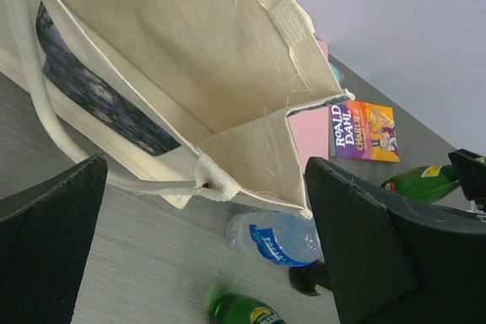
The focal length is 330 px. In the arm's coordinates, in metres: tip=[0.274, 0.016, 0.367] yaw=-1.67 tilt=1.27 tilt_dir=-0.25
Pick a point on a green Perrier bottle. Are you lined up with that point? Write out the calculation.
Green Perrier bottle: at (229, 307)
Spot straight below the gripper: (96, 219)
Error right in the image ~ 0.178 m
Error up in the image ~ -0.113 m
Image right, in the arm's axes = (cos(yaw), sin(yaw)) = (cos(-1.67), sin(-1.67)) = (-0.099, -0.995)
Image up, in the arm's axes = (-sin(yaw), cos(yaw)) = (0.995, -0.099)
Move = error right * image right + error up * image up = 0.178 * (-0.099, -0.995) + (-0.113) * (0.995, -0.099) = (-0.130, -0.166) m
New position = tip + move = (0.274, 0.016) + (-0.130, -0.166) = (0.144, -0.150) m
Distance to move = sqrt((-0.130)**2 + (-0.166)**2) = 0.211 m
Lined up (within 0.02 m)? 0.211 >= 0.02, so no
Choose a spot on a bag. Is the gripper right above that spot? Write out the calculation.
Bag: at (157, 35)
Spot straight below the gripper: (96, 219)
Error right in the image ~ 0.036 m
Error up in the image ~ 0.233 m
Image right, in the arm's axes = (cos(yaw), sin(yaw)) = (cos(-1.67), sin(-1.67)) = (-0.099, -0.995)
Image up, in the arm's axes = (-sin(yaw), cos(yaw)) = (0.995, -0.099)
Move = error right * image right + error up * image up = 0.036 * (-0.099, -0.995) + 0.233 * (0.995, -0.099) = (0.228, -0.059) m
New position = tip + move = (0.274, 0.016) + (0.228, -0.059) = (0.502, -0.043) m
Distance to move = sqrt(0.228**2 + (-0.059)**2) = 0.236 m
Lined up (within 0.02 m)? 0.236 >= 0.02, so no
